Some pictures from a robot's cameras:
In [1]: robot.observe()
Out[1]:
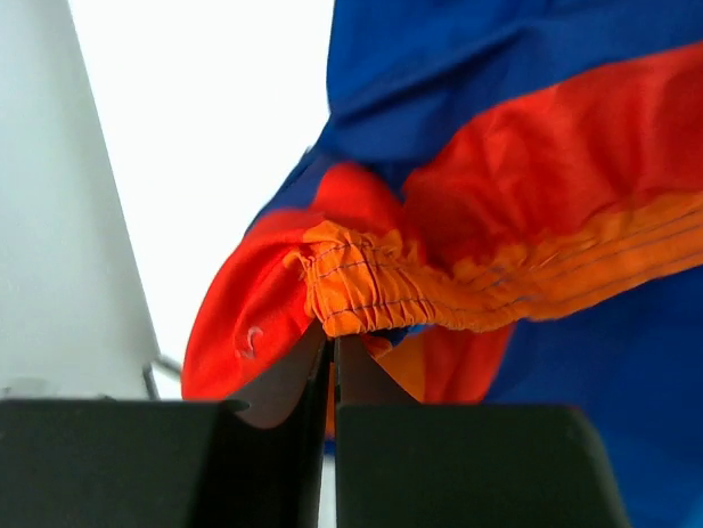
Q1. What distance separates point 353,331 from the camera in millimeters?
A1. Roughly 124 millimetres.

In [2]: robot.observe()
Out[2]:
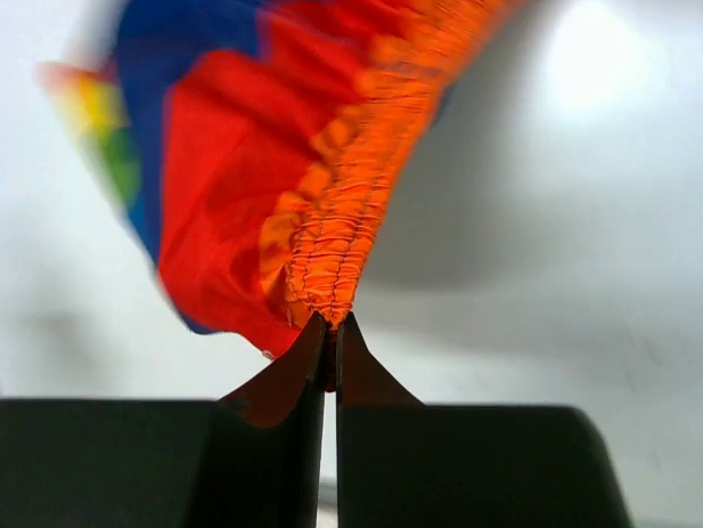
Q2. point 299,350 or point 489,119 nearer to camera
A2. Point 299,350.

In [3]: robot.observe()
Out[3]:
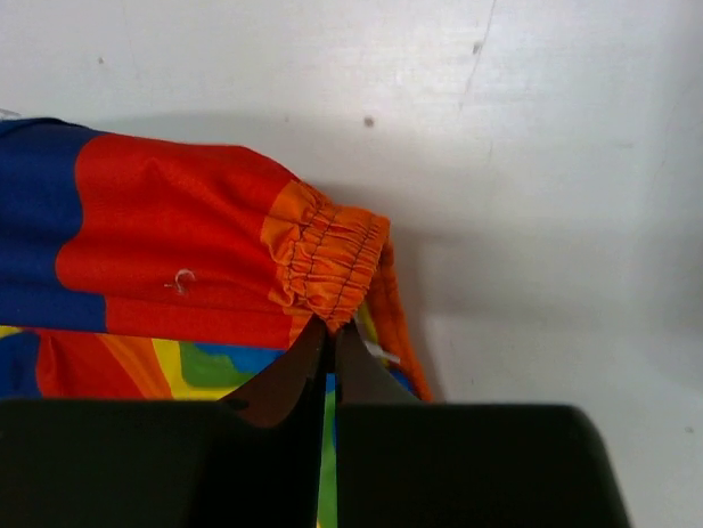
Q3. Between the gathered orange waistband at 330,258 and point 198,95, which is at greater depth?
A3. Point 198,95.

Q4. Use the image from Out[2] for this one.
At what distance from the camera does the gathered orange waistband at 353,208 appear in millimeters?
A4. Roughly 151 millimetres.

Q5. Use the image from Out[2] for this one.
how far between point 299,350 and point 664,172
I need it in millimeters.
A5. Roughly 241 millimetres.

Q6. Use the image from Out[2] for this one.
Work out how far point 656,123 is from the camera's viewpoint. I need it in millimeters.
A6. Roughly 240 millimetres.

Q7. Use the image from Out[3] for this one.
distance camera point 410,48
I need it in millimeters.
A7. Roughly 258 millimetres.

